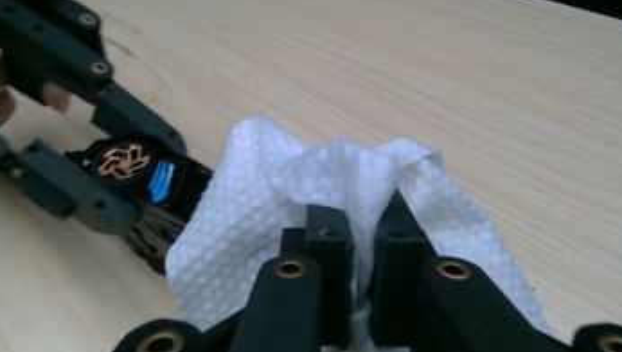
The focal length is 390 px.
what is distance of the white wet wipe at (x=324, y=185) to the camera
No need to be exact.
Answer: 9 centimetres
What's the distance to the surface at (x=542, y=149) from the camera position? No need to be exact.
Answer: 24 centimetres
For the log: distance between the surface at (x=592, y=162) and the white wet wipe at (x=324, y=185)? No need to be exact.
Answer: 22 centimetres
